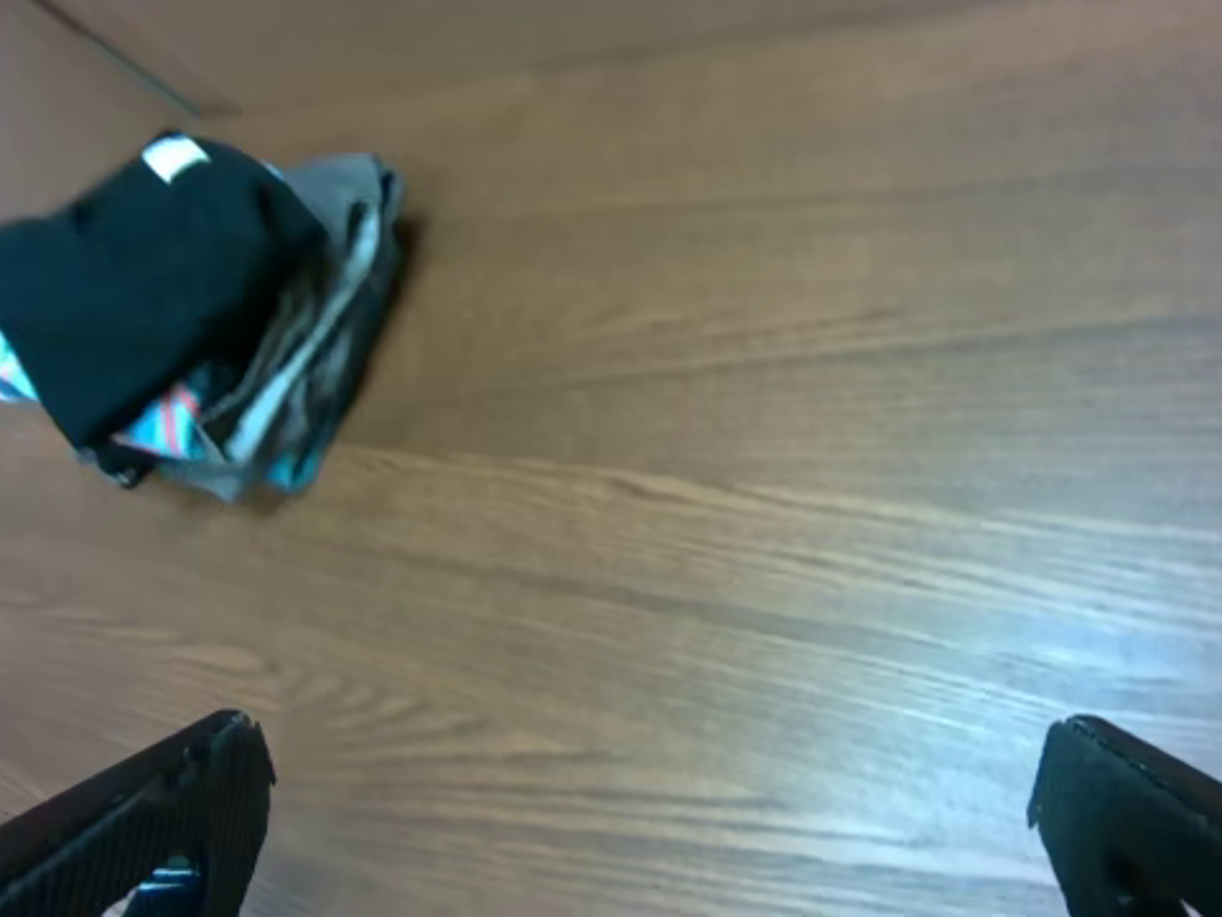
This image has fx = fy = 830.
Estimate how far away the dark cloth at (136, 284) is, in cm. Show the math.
Real size ≈ 21.2 cm
Edge pixels: (16, 352), (296, 196)
Size in pixels = sqrt((296 - 16)^2 + (352 - 196)^2) = 321 px
Depth = focal length * real size / size in pixels = 830 * 21.2 / 321 = 54.8 cm
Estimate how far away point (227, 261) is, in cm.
52.4
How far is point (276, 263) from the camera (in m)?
0.54
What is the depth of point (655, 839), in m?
0.42
